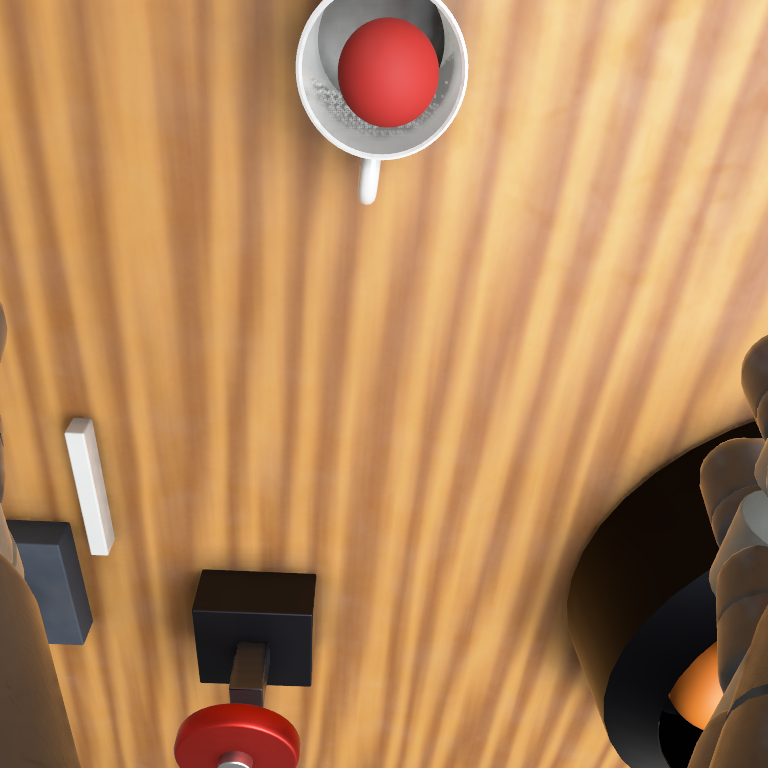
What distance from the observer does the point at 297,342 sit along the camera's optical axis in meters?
0.560

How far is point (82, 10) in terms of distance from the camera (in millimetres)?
432

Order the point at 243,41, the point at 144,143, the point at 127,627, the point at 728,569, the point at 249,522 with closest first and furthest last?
the point at 728,569 → the point at 243,41 → the point at 144,143 → the point at 249,522 → the point at 127,627

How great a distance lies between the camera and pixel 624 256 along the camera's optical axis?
522mm

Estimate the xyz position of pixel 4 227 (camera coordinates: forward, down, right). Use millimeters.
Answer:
(507, -109, -264)

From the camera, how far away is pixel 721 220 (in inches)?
19.97

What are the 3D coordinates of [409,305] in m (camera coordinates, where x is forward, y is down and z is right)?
(0.543, -0.059, 0.019)

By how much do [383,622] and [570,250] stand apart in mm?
429

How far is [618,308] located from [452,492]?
21.7cm

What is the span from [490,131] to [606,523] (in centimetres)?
36.7

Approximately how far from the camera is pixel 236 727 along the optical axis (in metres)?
0.577

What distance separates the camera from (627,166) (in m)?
0.486

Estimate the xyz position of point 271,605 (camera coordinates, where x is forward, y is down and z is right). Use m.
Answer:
(0.668, 0.203, -0.103)

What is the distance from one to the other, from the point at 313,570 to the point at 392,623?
0.110 metres

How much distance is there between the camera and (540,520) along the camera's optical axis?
2.188 feet

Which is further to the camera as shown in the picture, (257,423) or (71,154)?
(257,423)

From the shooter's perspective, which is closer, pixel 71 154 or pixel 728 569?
pixel 728 569

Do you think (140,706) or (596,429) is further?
(140,706)

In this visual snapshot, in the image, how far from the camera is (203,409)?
0.595m

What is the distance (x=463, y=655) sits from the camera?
0.777 metres

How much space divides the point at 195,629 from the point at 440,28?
54.1cm

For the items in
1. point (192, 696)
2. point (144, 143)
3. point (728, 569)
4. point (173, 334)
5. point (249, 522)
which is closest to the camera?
point (728, 569)

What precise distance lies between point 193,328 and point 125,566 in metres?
0.280
